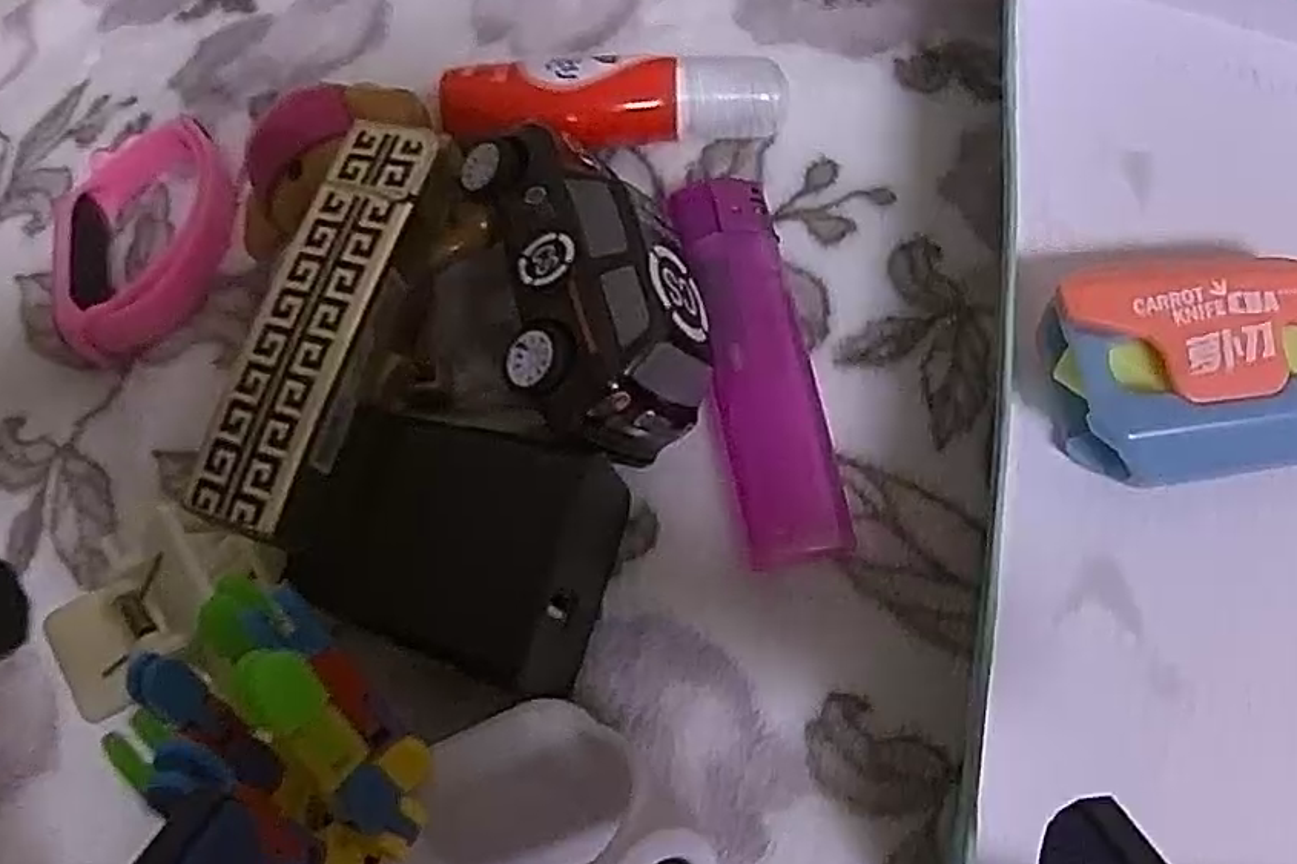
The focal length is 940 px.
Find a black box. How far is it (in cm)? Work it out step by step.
Pixel: (465, 563)
Edge pixels: (413, 652), (492, 432)
Apparent size = √((492 - 413)² + (652 - 432)²) = 234 px
Real size ≈ 3.9 cm
Depth = focal length × real size / apparent size = 940 × 3.9 / 234 = 15.7 cm
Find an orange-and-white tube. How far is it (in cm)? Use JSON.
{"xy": [611, 98], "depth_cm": 18.4}
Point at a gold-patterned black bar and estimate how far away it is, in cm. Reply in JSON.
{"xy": [306, 333], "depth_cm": 15.2}
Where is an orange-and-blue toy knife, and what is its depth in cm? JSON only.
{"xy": [1216, 361], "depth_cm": 14.6}
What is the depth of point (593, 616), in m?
0.171
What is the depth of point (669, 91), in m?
0.184
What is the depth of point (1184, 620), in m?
0.157
